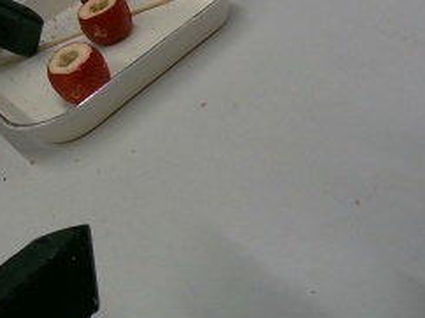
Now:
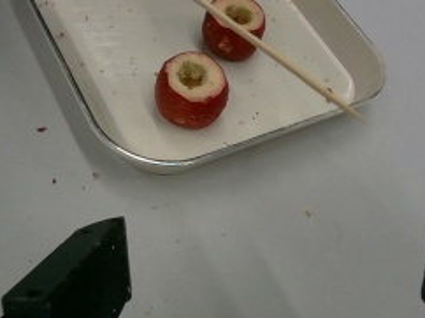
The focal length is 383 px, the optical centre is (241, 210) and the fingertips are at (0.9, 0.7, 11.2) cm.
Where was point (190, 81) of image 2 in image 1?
[68, 63]
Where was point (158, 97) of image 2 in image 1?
[54, 88]
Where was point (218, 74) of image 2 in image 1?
[86, 48]
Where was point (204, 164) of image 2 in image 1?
[108, 113]
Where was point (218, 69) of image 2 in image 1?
[84, 43]
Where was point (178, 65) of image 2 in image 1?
[56, 59]
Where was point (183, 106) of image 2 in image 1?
[67, 81]
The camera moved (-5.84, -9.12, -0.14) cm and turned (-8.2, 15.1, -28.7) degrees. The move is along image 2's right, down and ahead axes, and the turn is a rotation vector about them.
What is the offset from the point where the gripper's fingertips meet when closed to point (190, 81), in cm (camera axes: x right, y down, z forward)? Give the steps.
Match in image 1: (68, 63)
Lens distortion: small
Corrected for the turn = (68, 63) rotated by (8.2, -15.1, 28.7) degrees = (46, -143)
Parallax in y = -143 − 81 = -224 px
Pixels from centre = -143 − 210 = -353 px
Depth = (focal length × move down − pixels from centre × move ahead) ÷ parallax = (383 × (-9.12) − (-353) × (-0.14)) ÷ (-224) = (-3492.96 − 49.42) ÷ (-224) = -3542.38 ÷ (-224) = 15.8 cm
Right of the camera = (x − centre x) × depth ÷ focal length = (190 − 241) × 15.8 ÷ 383 = -2.1 cm
Down from the camera = (y − centre y) × depth ÷ focal length = (81 − 210) × 15.8 ÷ 383 = -5.3 cm
Offset = (right, down, depth) − fingertips = (-2.1, -5.3, 15.8) − (0.9, 0.7, 11.2) = (-3.0, -6.0, 4.6) cm
Would the fingertips close on that exact spot? no
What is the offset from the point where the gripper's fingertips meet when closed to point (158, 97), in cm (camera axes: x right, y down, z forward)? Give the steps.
Match in image 1: (54, 88)
Lens distortion: small
Corrected for the turn = (54, 88) rotated by (8.2, -15.1, 28.7) degrees = (15, -126)
Parallax in y = -126 − 97 = -223 px
Pixels from centre = -126 − 210 = -336 px
Depth = (focal length × move down − pixels from centre × move ahead) ÷ parallax = (383 × (-9.12) − (-336) × (-0.14)) ÷ (-223) = (-3492.96 − 47.04) ÷ (-223) = -3540 ÷ (-223) = 15.9 cm
Right of the camera = (x − centre x) × depth ÷ focal length = (158 − 241) × 15.9 ÷ 383 = -3.4 cm
Down from the camera = (y − centre y) × depth ÷ focal length = (97 − 210) × 15.9 ÷ 383 = -4.7 cm
Offset = (right, down, depth) − fingertips = (-3.4, -4.7, 15.9) − (0.9, 0.7, 11.2) = (-4.3, -5.4, 4.7) cm
Would the fingertips close on that exact spot? no
